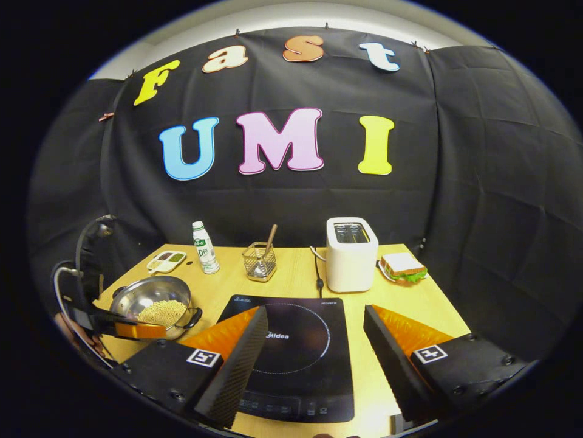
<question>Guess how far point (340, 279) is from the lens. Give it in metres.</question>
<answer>0.465 metres</answer>
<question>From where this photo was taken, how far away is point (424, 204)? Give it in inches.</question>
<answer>32.1 inches</answer>
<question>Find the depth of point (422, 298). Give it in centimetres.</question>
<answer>39.1 centimetres</answer>
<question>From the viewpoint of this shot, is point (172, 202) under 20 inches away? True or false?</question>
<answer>False</answer>
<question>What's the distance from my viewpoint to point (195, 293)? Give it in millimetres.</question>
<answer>522 millimetres</answer>
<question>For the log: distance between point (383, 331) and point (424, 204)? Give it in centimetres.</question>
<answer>95.9 centimetres</answer>
